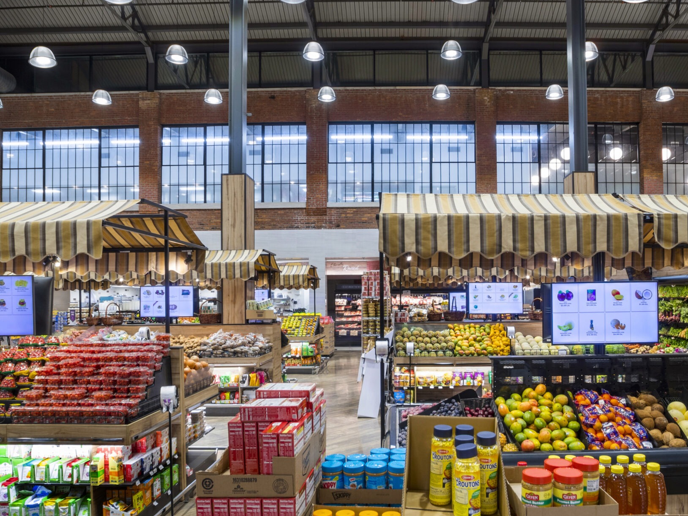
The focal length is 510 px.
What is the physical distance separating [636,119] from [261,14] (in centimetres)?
1091

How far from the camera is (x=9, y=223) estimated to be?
13.5 feet

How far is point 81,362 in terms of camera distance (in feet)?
14.1

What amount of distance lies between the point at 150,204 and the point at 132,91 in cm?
1388

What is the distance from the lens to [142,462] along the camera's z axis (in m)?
4.01

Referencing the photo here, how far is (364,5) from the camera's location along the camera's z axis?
1380 cm

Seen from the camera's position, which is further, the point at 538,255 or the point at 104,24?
the point at 104,24

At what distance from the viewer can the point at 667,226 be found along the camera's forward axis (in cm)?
349

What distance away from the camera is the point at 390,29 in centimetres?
1453

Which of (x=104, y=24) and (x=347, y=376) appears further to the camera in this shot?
(x=104, y=24)

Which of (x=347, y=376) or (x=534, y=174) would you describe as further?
(x=534, y=174)

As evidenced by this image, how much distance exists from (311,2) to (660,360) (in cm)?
1257

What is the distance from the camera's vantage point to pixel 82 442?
13.1 ft

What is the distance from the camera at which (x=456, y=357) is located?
7.06 m

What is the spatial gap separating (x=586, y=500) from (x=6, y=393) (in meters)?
4.35

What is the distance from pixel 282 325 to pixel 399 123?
6894 mm

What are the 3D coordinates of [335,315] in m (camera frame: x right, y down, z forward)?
(-0.21, 1.88, 16.63)

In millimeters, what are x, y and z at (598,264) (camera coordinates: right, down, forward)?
(2959, 76, 5575)

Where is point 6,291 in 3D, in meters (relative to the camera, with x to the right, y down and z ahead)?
(-2.80, 0.31, 4.72)

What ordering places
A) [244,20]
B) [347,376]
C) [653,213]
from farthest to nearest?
[347,376] → [244,20] → [653,213]

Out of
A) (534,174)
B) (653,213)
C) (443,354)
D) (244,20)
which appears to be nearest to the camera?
(653,213)

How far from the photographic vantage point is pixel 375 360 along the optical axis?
6.74 metres

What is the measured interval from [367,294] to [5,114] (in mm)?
13344
